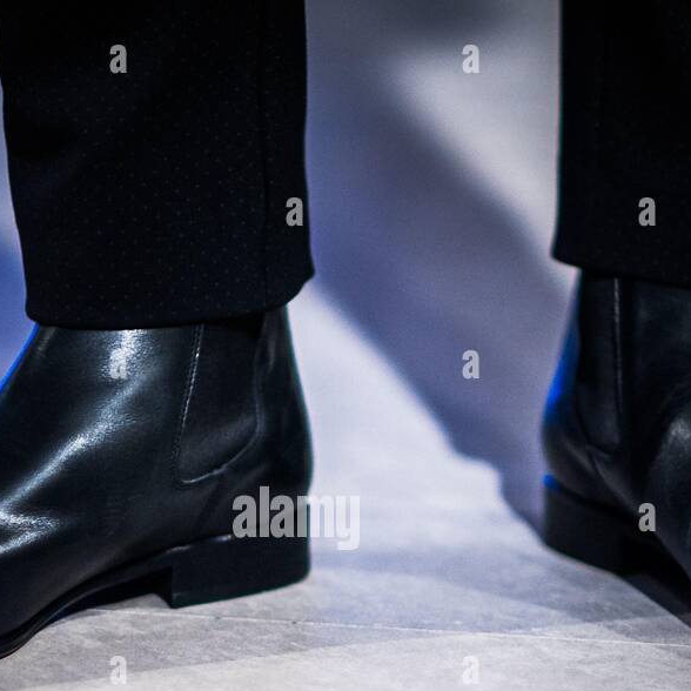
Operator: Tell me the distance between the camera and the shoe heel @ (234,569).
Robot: ~114.4 cm
